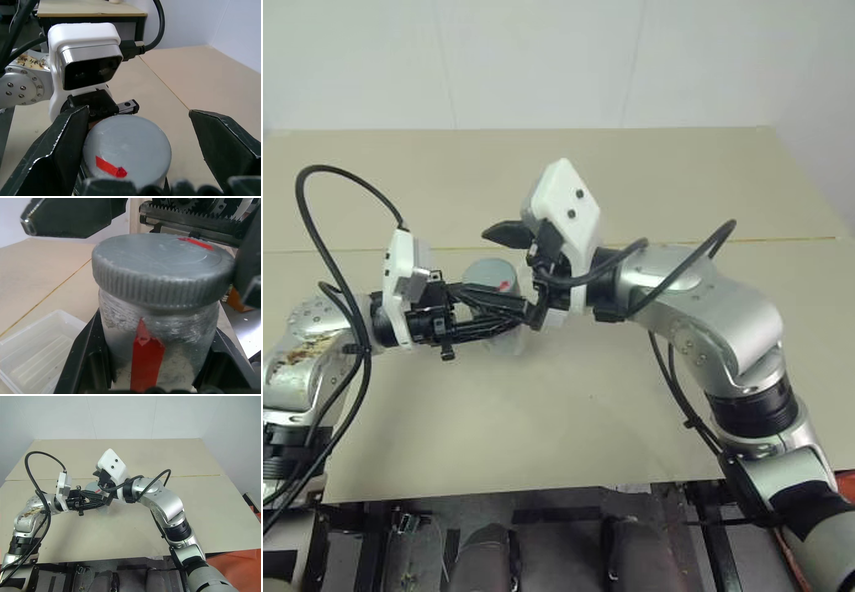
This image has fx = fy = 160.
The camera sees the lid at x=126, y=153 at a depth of 0.079 m.
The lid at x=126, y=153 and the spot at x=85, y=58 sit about 0.060 m from each other.
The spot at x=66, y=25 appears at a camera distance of 0.100 m.
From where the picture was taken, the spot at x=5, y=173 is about 0.229 m away.
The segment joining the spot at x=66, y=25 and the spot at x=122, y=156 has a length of 0.085 m.
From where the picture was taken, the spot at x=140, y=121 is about 0.096 m away.
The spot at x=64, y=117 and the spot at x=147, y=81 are 0.414 m apart.
